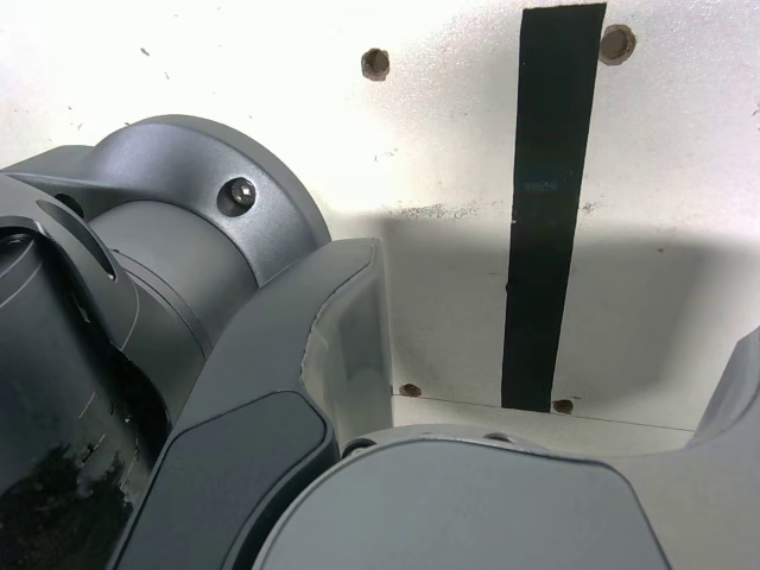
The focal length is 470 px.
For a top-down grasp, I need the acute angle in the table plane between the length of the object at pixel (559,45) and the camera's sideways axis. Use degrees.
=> 84
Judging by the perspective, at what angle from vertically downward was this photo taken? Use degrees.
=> 37
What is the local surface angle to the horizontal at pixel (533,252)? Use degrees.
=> 0
